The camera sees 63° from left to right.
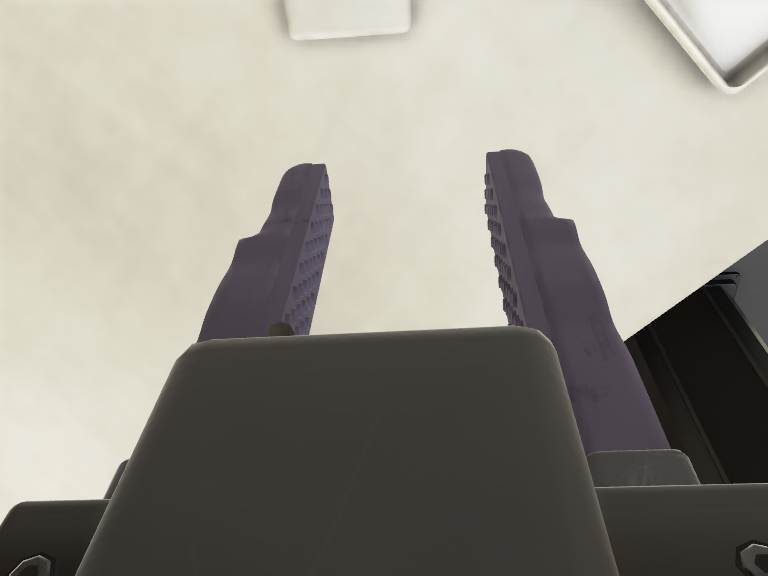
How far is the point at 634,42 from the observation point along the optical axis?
25.5 cm

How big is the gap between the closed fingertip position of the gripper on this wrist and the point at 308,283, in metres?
0.05

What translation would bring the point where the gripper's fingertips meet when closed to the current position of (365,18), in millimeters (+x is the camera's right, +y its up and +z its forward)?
(-13, 78, 80)

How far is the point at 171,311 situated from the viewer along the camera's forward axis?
344mm

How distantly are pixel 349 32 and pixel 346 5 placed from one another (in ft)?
0.03

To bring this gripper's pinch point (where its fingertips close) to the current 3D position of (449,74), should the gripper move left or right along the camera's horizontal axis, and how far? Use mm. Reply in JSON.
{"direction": "right", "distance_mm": 21}

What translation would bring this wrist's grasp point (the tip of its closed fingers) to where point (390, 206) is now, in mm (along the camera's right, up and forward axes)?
(-3, 12, 136)

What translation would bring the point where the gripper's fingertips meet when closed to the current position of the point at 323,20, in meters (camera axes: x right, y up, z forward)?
(-0.030, 0.078, 0.081)

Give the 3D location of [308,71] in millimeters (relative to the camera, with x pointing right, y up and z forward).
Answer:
(-32, 92, 267)

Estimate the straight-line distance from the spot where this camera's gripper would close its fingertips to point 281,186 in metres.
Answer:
0.03

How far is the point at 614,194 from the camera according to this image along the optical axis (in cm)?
29.4

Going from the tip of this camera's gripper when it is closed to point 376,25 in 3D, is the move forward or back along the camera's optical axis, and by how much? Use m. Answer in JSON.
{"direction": "forward", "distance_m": 0.081}

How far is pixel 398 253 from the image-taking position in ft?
1.04

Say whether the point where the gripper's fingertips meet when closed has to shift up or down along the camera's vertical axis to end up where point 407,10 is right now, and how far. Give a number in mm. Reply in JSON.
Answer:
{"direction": "up", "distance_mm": 81}

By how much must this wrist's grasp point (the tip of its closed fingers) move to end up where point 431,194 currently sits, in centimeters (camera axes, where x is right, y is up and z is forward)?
(1.6, 1.7, 13.1)

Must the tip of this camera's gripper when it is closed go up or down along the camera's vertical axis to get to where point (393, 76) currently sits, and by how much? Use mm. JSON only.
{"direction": "up", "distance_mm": 63}

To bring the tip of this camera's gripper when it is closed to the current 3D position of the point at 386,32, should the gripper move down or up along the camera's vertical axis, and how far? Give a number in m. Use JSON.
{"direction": "up", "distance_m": 0.075}

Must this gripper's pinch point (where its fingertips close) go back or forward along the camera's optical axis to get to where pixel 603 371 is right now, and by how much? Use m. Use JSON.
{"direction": "back", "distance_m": 0.076}

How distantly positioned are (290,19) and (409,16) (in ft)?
0.15

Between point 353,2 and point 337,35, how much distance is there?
1.4 cm
